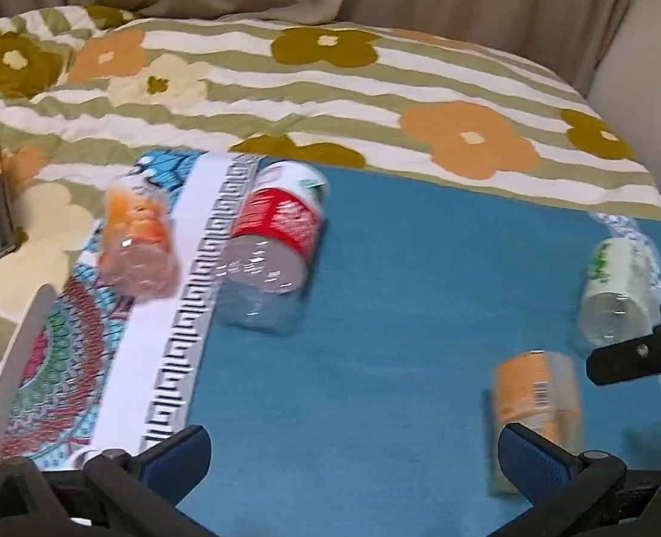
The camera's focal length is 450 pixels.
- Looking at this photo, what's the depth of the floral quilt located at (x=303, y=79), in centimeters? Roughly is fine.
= 92
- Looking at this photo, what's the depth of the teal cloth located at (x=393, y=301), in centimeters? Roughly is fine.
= 34
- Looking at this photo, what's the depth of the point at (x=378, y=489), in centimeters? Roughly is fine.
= 25
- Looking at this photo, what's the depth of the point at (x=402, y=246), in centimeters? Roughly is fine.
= 38
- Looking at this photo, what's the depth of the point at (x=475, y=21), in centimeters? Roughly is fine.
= 126
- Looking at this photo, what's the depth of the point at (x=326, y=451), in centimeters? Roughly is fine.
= 26
